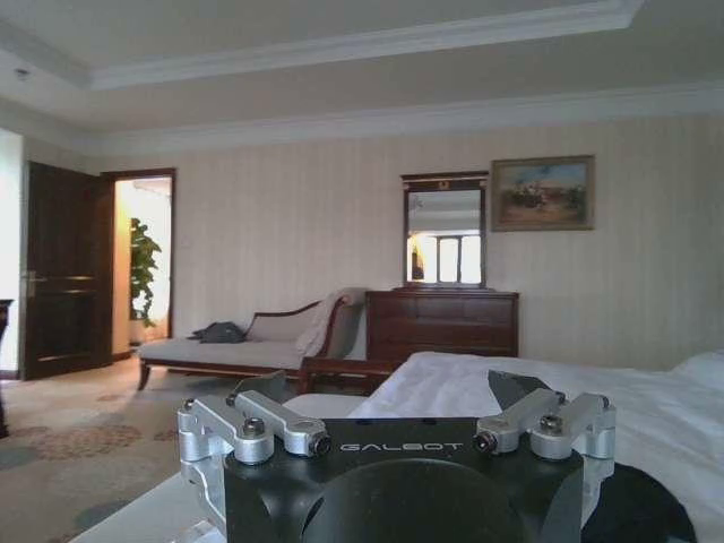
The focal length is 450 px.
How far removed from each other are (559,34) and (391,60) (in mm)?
1074

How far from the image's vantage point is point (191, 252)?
14.486ft

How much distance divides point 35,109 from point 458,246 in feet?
12.97

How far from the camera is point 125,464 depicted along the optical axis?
7.330ft

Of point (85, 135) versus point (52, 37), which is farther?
point (85, 135)

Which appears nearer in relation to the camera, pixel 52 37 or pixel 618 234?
pixel 52 37

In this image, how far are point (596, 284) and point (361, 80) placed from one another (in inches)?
96.63

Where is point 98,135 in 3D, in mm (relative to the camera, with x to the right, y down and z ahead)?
(-2799, -1504, 4688)

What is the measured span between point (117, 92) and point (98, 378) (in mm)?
2526

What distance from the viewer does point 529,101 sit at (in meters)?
3.69

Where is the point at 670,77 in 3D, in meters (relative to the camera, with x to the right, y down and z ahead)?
(2.283, -1.489, 3.299)

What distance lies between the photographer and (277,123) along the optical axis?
4.24 m

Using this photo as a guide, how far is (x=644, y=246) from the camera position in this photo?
11.440 ft

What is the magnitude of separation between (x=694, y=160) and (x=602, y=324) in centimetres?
143.7

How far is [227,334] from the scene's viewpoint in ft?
13.01

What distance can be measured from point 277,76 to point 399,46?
38.18 inches

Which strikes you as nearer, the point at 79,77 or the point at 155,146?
the point at 79,77

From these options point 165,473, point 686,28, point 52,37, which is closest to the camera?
point 165,473

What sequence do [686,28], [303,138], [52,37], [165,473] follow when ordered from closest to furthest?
[165,473]
[686,28]
[52,37]
[303,138]

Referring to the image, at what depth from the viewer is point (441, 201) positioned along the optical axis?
382.9 centimetres

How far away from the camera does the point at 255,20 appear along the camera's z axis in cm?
284.3

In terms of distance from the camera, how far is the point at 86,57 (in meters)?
3.29

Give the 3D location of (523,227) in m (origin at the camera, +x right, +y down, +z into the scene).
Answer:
(1.326, -0.410, 3.701)
